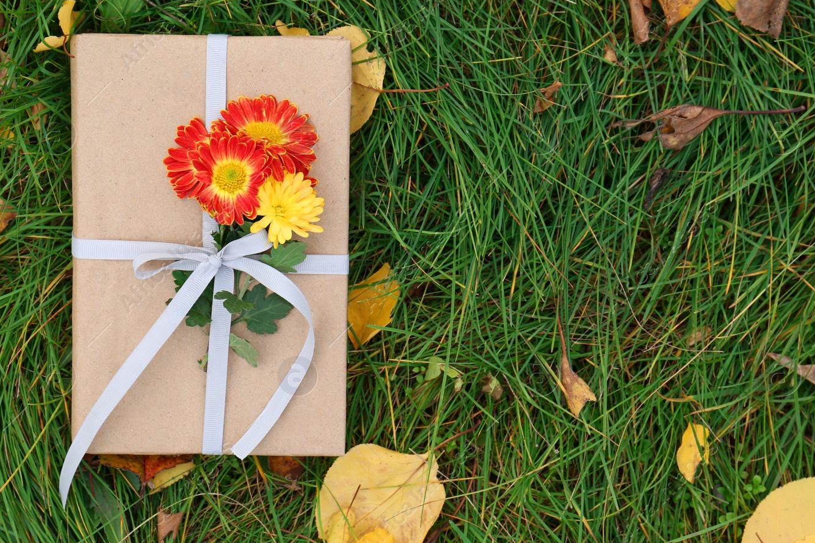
Among the kraft paper gift box and the dry brown leaf at pixel (687, 123), which one is larger lengthwise? Answer: the kraft paper gift box
What distance separates the dry brown leaf at pixel (687, 123) from the red and yellow chrysanthemum flower at pixel (272, 131)? Answer: 8.9 in
Can I get the width of the kraft paper gift box? Answer: 5.4 in
ok so the red and yellow chrysanthemum flower at pixel (272, 131) or the ribbon tail at pixel (133, 370), which is the big one Answer: the ribbon tail
Give your best guess for how wide the dry brown leaf at pixel (687, 123) is. Answer: 0.8 in
